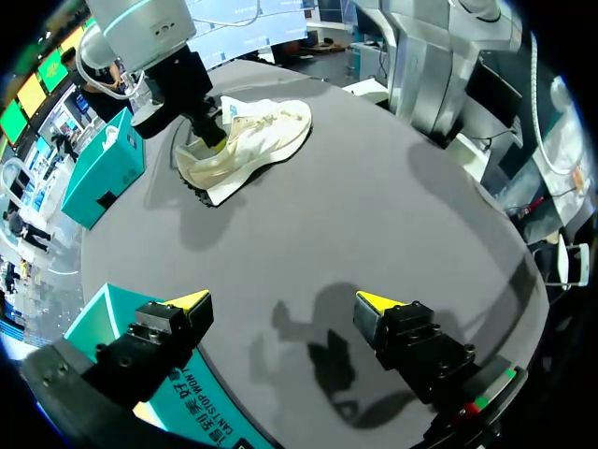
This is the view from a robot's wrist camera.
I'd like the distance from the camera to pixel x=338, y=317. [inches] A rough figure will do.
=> It's about 9 inches away.
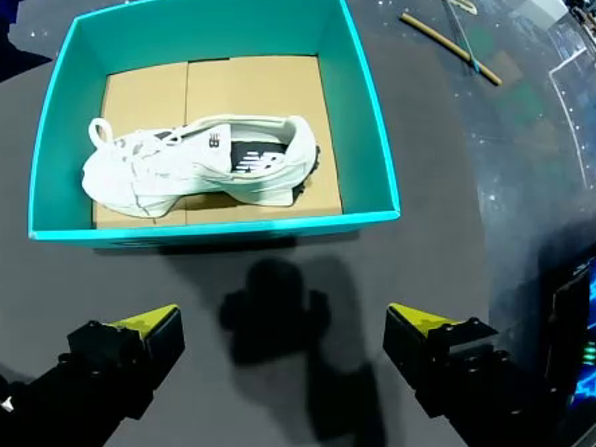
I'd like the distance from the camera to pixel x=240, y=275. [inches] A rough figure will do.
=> It's about 14 inches away.
